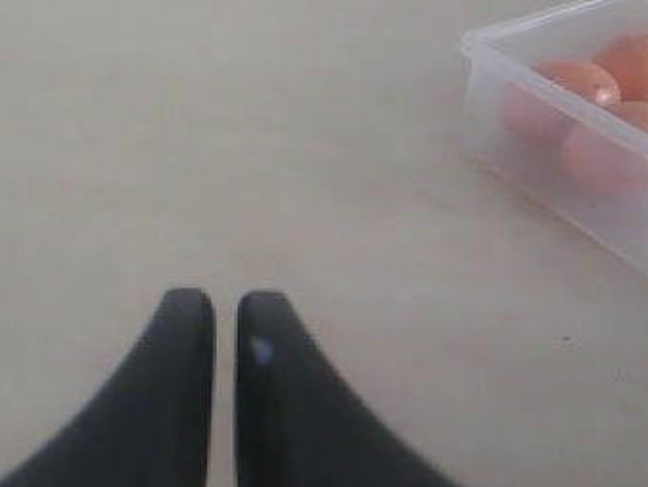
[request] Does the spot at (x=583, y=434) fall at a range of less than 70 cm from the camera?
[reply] yes
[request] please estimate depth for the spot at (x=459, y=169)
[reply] 45.5 cm
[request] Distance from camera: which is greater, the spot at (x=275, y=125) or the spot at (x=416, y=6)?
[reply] the spot at (x=416, y=6)
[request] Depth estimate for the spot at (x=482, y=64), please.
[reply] 42.5 cm
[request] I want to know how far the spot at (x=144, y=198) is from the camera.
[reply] 42.0 cm
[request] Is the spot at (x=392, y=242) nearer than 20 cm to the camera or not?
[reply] no
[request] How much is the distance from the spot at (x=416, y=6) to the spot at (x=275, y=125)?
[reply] 18.3 cm
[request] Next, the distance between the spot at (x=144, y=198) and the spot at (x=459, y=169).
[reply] 14.9 cm
